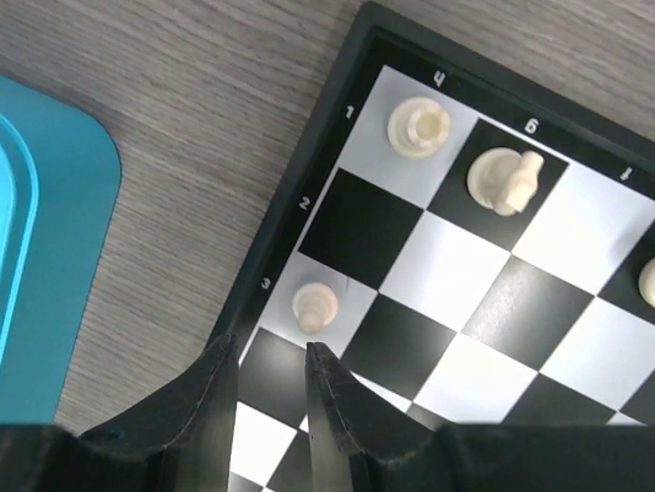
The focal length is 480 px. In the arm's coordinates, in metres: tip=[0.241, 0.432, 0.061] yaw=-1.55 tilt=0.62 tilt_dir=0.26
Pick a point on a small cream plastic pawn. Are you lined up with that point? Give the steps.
Small cream plastic pawn: pixel (314, 306)
Going straight down, the gripper lands at: (283, 323)
Error right in the image ≈ 0.011 m
Error up in the image ≈ 0.008 m
Image right, in the arm's axes = (cos(yaw), sin(yaw)) = (cos(-1.55), sin(-1.55)) = (0.021, -1.000)
Image up, in the arm's axes = (-sin(yaw), cos(yaw)) = (1.000, 0.021)
Move = error right × image right + error up × image up = 0.011 × (0.021, -1.000) + 0.008 × (1.000, 0.021) = (0.008, -0.011) m
New position = tip + move = (0.241, 0.432) + (0.008, -0.011) = (0.249, 0.421) m
Distance to move = √(0.008² + (-0.011)²) = 0.014 m
Lined up (within 0.02 m)? 0.014 < 0.02, so yes
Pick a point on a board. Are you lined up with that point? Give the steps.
Board: pixel (480, 315)
Going straight down, the gripper lands at: (283, 323)
Error right in the image ≈ 0.067 m
Error up in the image ≈ 0.007 m
Image right, in the arm's axes = (cos(yaw), sin(yaw)) = (cos(-1.55), sin(-1.55)) = (0.021, -1.000)
Image up, in the arm's axes = (-sin(yaw), cos(yaw)) = (1.000, 0.021)
Move = error right × image right + error up × image up = 0.067 × (0.021, -1.000) + 0.007 × (1.000, 0.021) = (0.008, -0.067) m
New position = tip + move = (0.241, 0.432) + (0.008, -0.067) = (0.249, 0.365) m
Distance to move = √(0.008² + (-0.067)²) = 0.067 m
Lined up (within 0.02 m)? 0.067 ≥ 0.02, so no
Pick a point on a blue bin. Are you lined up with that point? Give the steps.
Blue bin: pixel (16, 263)
Going straight down, the gripper lands at: (283, 323)
Error right in the image ≈ -0.074 m
Error up in the image ≈ 0.028 m
Image right, in the arm's axes = (cos(yaw), sin(yaw)) = (cos(-1.55), sin(-1.55)) = (0.021, -1.000)
Image up, in the arm's axes = (-sin(yaw), cos(yaw)) = (1.000, 0.021)
Move = error right × image right + error up × image up = -0.074 × (0.021, -1.000) + 0.028 × (1.000, 0.021) = (0.026, 0.075) m
New position = tip + move = (0.241, 0.432) + (0.026, 0.075) = (0.267, 0.507) m
Distance to move = √(0.026² + 0.075²) = 0.079 m
Lined up (within 0.02 m)? 0.079 ≥ 0.02, so no
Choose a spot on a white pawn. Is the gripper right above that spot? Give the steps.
White pawn: pixel (420, 123)
Going straight down, the gripper lands at: (283, 323)
Error right in the image ≈ 0.039 m
Error up in the image ≈ 0.067 m
Image right, in the arm's axes = (cos(yaw), sin(yaw)) = (cos(-1.55), sin(-1.55)) = (0.021, -1.000)
Image up, in the arm's axes = (-sin(yaw), cos(yaw)) = (1.000, 0.021)
Move = error right × image right + error up × image up = 0.039 × (0.021, -1.000) + 0.067 × (1.000, 0.021) = (0.068, -0.038) m
New position = tip + move = (0.241, 0.432) + (0.068, -0.038) = (0.309, 0.394) m
Distance to move = √(0.068² + (-0.038)²) = 0.078 m
Lined up (within 0.02 m)? 0.078 ≥ 0.02, so no
